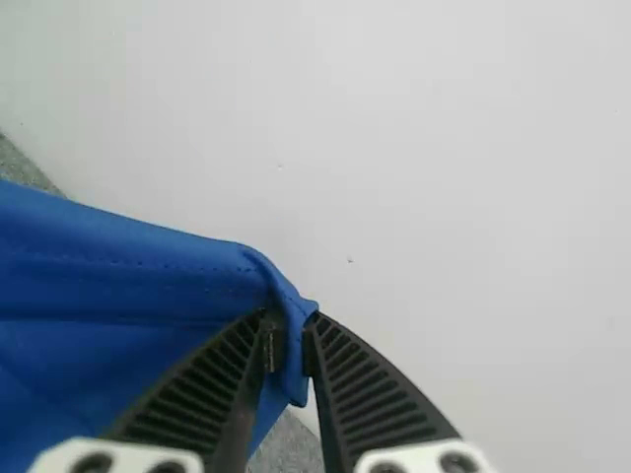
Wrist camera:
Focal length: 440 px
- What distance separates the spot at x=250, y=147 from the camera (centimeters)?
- 28.6 cm
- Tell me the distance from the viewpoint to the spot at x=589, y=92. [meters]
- 0.258 m
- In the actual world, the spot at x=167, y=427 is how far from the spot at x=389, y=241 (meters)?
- 0.240 m
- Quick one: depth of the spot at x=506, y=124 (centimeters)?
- 26.9 cm
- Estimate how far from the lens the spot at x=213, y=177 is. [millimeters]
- 298 mm
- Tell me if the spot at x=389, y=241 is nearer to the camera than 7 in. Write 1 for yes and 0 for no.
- 0
